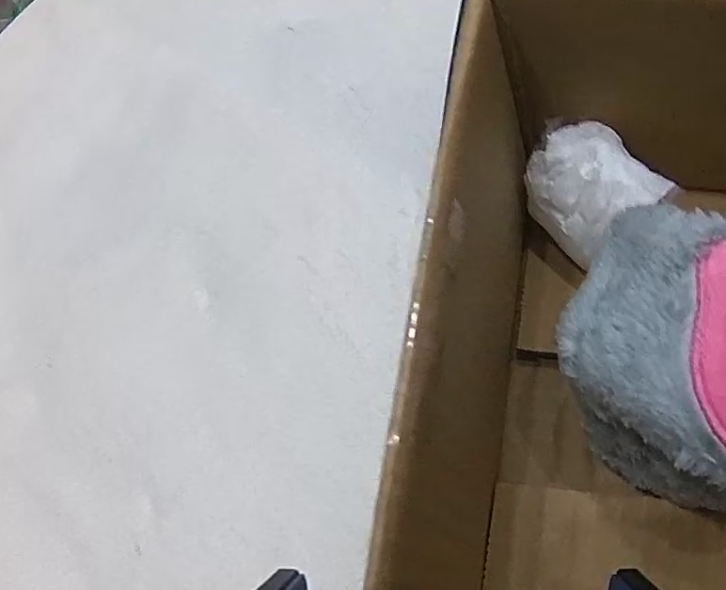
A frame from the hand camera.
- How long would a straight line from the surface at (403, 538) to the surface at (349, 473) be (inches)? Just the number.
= 4.5
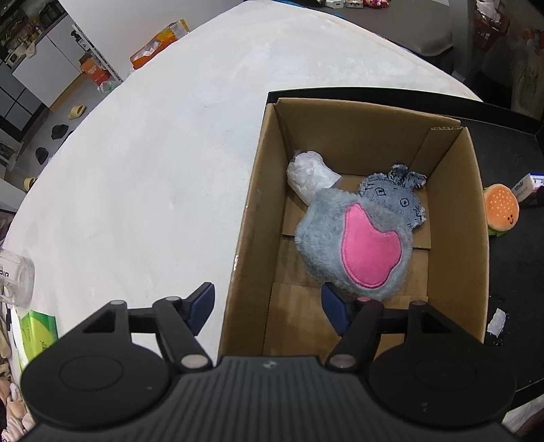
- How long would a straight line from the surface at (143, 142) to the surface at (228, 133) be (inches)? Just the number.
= 6.1
